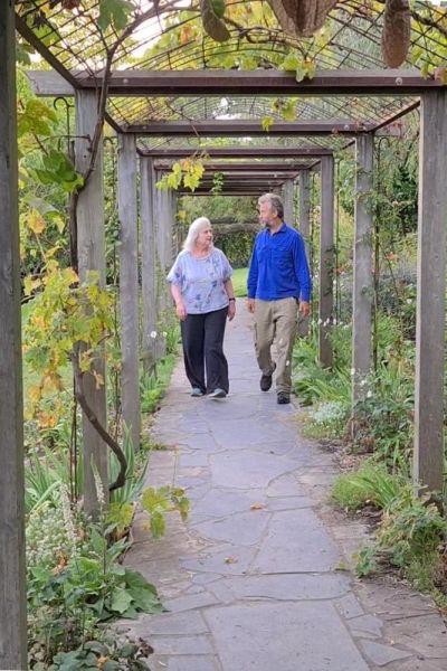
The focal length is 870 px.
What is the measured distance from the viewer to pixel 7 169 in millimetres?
1908

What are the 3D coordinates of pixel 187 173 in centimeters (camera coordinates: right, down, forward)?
(-29, -128, 693)

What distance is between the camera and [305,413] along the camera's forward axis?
7586mm

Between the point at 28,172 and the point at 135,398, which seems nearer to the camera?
the point at 28,172

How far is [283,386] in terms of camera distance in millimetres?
8102

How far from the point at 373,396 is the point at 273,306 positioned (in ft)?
7.38

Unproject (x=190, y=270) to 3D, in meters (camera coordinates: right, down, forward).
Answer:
(-0.31, -0.61, 8.17)

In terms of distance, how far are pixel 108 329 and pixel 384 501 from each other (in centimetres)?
195

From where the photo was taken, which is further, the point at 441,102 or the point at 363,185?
the point at 363,185

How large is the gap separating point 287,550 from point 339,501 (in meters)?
0.78

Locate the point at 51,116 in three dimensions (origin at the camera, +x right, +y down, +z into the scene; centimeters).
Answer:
(-52, -66, 262)

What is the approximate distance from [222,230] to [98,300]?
21005mm

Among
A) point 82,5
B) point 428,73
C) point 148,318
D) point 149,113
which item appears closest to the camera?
point 82,5

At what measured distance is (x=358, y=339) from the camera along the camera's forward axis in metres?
6.55

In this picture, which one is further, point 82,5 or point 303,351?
point 303,351

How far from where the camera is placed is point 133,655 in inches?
110

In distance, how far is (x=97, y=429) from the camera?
12.4ft

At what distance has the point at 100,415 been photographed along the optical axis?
4172 mm

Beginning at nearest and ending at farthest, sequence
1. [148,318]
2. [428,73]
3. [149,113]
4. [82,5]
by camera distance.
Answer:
[82,5] → [428,73] → [149,113] → [148,318]

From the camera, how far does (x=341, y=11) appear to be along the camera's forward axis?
4070mm

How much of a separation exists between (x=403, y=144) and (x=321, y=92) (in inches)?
144

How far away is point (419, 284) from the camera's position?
173 inches

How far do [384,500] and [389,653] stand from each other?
160cm
